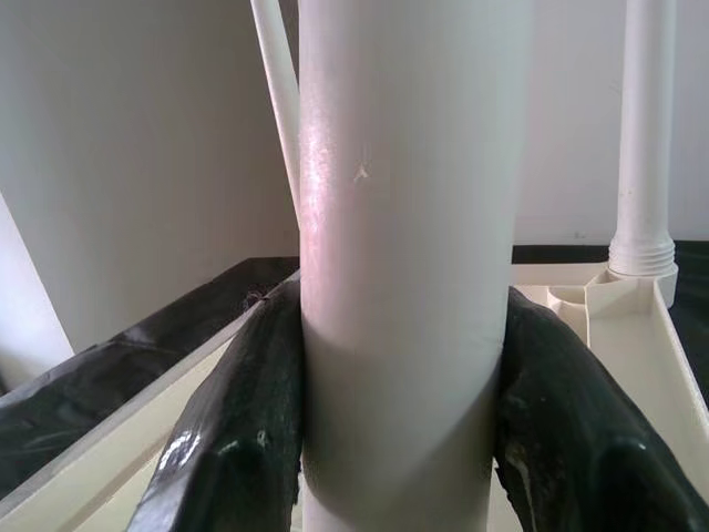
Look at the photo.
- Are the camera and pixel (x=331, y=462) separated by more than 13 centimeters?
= no
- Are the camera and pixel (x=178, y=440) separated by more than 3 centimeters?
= yes
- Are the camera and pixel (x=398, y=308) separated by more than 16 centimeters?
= no
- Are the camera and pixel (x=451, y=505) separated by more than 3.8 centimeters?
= yes
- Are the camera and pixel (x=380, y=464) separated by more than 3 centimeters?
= yes
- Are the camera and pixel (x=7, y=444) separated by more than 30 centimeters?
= yes
